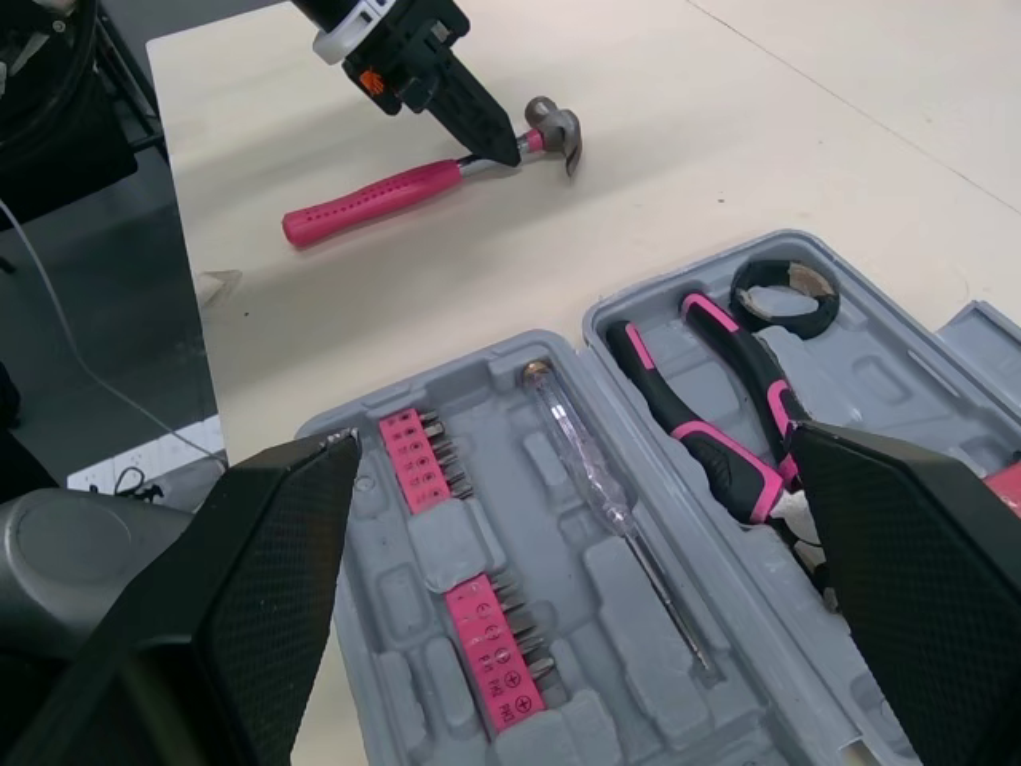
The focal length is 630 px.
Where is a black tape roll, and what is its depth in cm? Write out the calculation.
Location: (795, 275)
Endpoints: (731, 289), (838, 305)
Size in pixels = sqrt((838 - 731)**2 + (305 - 289)**2) = 108 px
Physical size ~ 4.5 cm
Distance from the camera = focal length * physical size / size in pixels = 630 * 4.5 / 108 = 26.2 cm
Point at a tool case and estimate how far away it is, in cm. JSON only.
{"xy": [795, 698], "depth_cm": 18.2}
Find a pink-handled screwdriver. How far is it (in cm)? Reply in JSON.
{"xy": [554, 131], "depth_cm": 36.9}
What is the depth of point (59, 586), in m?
0.304
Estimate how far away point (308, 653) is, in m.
0.077
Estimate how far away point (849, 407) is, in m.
0.239
